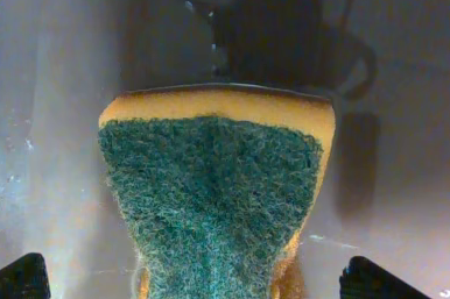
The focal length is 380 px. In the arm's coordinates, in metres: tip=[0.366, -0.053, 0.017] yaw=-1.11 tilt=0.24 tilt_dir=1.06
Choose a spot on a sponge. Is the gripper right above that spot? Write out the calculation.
Sponge: pixel (217, 151)
Spot straight below the gripper: (191, 274)
Gap right in the picture: about 0.006 m
Gap up in the picture: about 0.034 m
Picture right, in the arm's axes = (cos(yaw), sin(yaw)) = (cos(-1.11), sin(-1.11)) = (0.445, -0.896)
Picture up, in the arm's axes = (-sin(yaw), cos(yaw)) = (0.896, 0.445)
Move = gap right * picture right + gap up * picture up = 0.006 * (0.445, -0.896) + 0.034 * (0.896, 0.445) = (0.033, 0.010) m
Goal = tip + move = (0.366, -0.053) + (0.033, 0.010) = (0.399, -0.043) m
Distance to move = sqrt(0.033^2 + 0.010^2) = 0.034 m
Lined up (within 0.02 m)? 0.034 >= 0.02, so no
